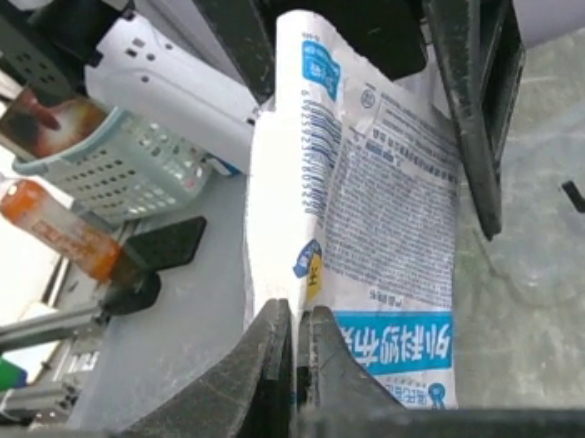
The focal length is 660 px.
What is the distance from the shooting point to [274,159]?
0.158 m

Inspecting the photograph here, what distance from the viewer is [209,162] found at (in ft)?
3.056

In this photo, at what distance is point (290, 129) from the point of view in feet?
0.510

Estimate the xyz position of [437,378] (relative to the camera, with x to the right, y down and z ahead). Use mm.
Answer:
(42, 47, 188)

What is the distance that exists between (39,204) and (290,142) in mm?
804

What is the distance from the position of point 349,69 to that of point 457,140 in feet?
0.163

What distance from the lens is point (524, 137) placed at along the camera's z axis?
0.621 metres

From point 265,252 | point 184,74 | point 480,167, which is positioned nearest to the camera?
point 265,252

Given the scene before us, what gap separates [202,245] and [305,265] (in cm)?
72.2

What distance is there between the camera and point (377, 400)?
0.085 m

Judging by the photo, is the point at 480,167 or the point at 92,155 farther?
the point at 92,155

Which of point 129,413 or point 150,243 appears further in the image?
point 150,243

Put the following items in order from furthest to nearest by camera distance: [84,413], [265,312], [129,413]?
[84,413] → [129,413] → [265,312]

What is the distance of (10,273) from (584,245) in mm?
1476

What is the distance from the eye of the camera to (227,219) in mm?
860

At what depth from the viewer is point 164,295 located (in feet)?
2.764

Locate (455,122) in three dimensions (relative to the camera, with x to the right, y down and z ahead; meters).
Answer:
(0.046, -0.027, 0.183)

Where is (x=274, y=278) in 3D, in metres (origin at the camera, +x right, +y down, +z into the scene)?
(-0.004, 0.014, 0.153)

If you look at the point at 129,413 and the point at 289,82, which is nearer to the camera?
the point at 289,82

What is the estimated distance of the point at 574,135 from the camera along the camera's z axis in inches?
22.96

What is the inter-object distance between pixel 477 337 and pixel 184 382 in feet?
1.112

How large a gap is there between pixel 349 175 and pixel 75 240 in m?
0.816

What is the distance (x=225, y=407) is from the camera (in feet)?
0.274
